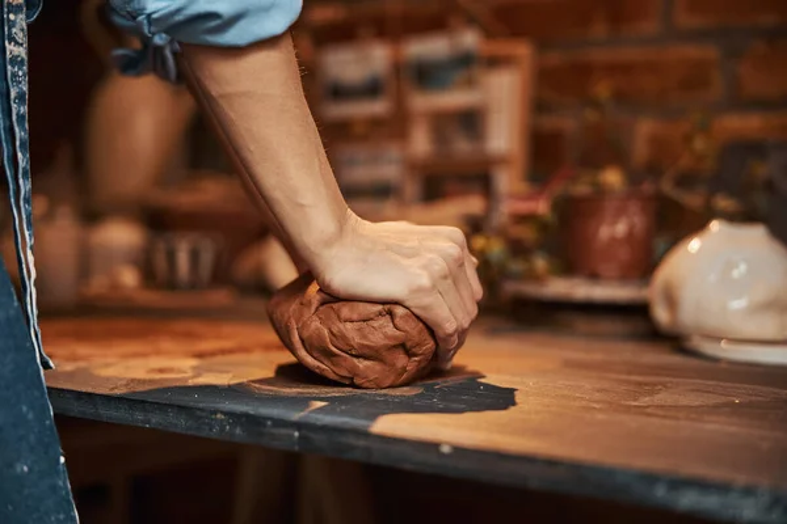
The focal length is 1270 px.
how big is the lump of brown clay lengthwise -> about 0.5 ft
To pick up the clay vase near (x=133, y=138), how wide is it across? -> about 0.6 ft
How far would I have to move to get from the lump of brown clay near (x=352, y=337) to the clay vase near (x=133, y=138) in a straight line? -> about 4.3 ft
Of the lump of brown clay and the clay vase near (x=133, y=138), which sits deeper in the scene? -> the clay vase
